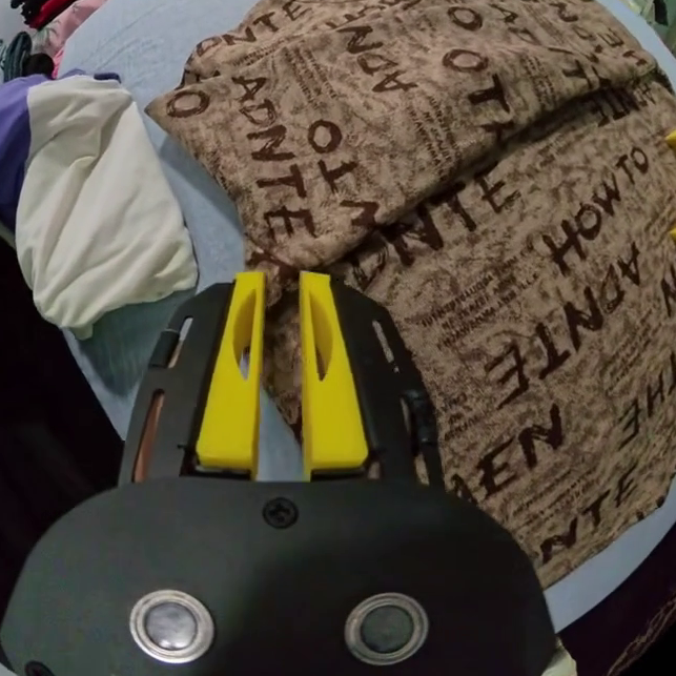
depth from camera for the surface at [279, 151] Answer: 188 millimeters.
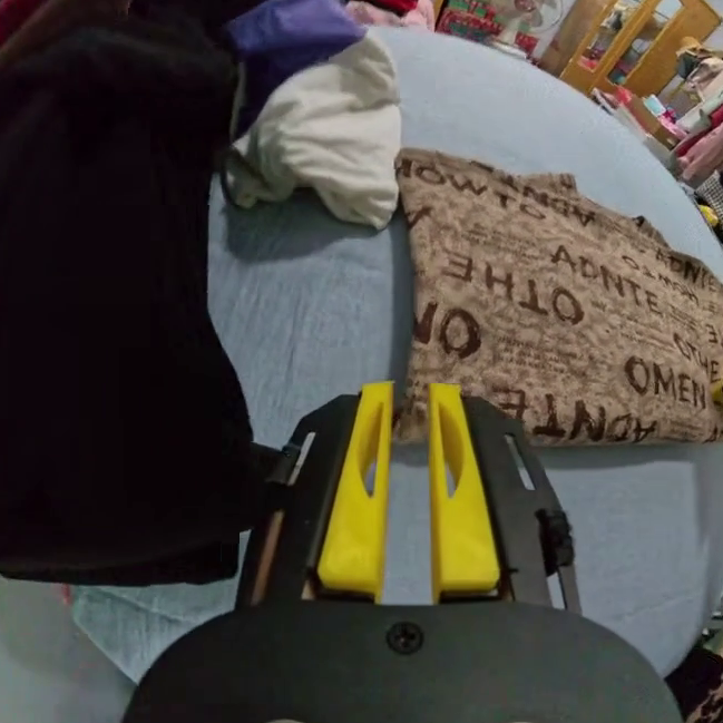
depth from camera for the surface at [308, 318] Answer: 260 millimeters.
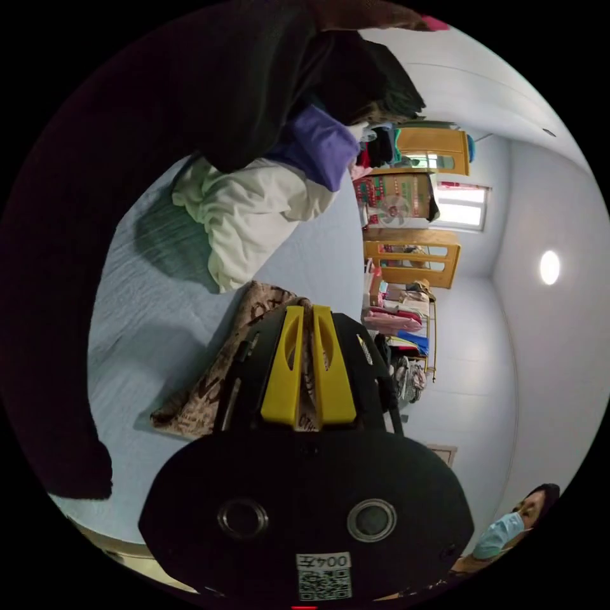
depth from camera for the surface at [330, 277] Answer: 619 millimeters.
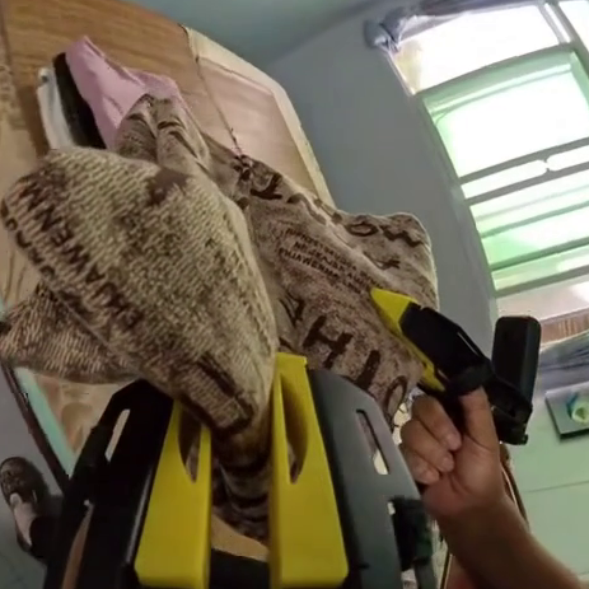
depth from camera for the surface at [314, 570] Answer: 55 millimeters.
